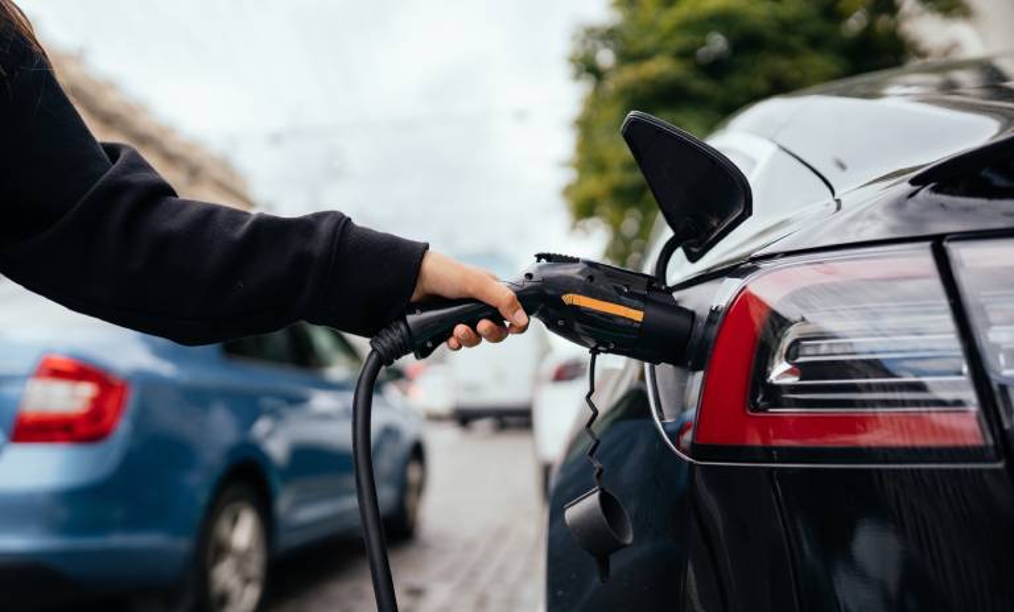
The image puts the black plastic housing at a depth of 111.4 centimetres.
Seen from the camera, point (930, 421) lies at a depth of 91.2 centimetres.
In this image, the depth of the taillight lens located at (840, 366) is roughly 95.3 centimetres.
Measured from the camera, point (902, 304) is 94.3 centimetres away.
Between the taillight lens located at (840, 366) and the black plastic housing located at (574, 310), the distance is 25.8 centimetres.
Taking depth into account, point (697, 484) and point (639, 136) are 31.5 centimetres apart.
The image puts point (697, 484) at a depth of 101.4 centimetres.
